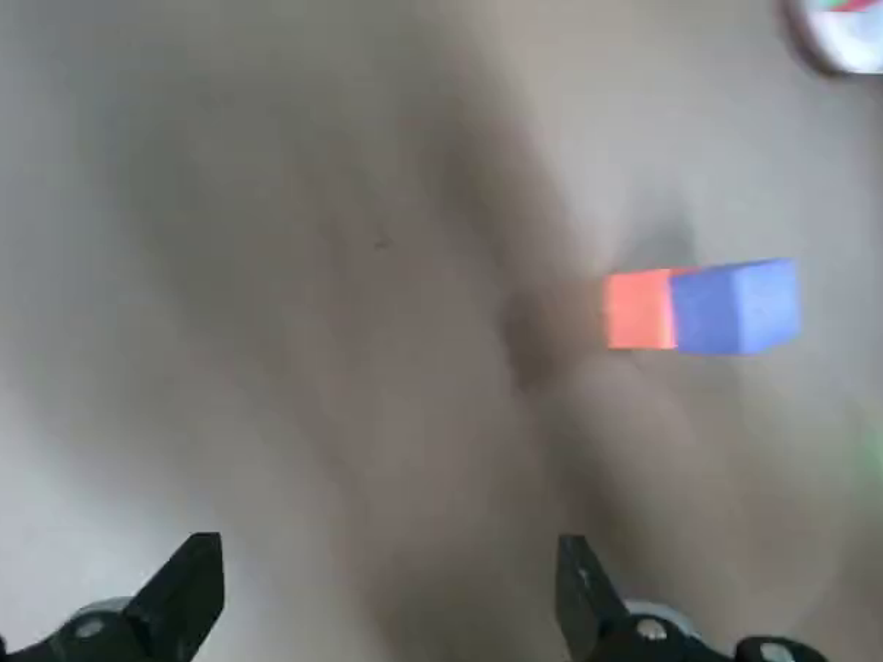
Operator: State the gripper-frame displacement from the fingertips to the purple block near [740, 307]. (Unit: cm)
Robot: right 22.1, up 5.6 and forward 24.2
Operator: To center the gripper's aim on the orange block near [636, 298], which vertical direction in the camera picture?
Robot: up
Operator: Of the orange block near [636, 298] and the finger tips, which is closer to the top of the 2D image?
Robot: The orange block near [636, 298]
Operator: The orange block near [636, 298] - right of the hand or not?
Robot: Yes
